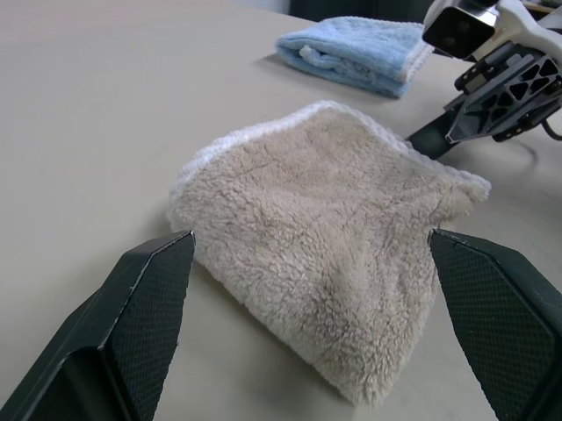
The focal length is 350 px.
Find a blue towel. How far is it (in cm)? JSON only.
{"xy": [371, 54], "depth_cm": 36.3}
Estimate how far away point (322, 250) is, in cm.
13.6
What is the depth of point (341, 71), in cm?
38.9
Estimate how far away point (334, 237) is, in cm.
14.5
